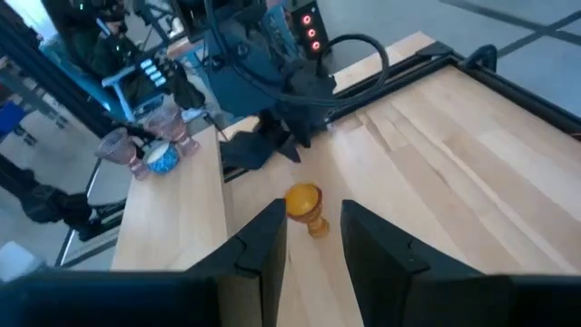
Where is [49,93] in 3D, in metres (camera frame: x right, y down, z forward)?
(-0.441, -0.127, 0.536)

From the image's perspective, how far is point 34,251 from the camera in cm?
245.8

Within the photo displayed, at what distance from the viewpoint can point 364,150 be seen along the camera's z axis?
1.960 ft

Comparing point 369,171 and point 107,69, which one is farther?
point 107,69

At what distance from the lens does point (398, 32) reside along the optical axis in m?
2.628

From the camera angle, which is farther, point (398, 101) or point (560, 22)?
point (560, 22)

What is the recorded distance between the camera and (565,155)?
43.3 cm

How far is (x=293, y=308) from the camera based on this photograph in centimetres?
44.0

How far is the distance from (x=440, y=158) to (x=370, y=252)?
50.2 centimetres

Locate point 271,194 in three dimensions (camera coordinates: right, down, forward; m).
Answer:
(-0.036, 0.068, 0.617)

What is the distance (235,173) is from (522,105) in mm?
587

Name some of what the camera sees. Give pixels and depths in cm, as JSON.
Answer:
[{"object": "amber holder", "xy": [305, 204], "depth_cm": 45.3}]

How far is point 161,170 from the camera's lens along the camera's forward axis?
0.541 meters

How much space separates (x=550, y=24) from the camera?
194.6cm

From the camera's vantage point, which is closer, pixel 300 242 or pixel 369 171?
pixel 300 242

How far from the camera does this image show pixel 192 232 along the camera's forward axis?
0.418 m

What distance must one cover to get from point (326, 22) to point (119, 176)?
2725 millimetres

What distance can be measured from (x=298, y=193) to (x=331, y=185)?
4.76 inches
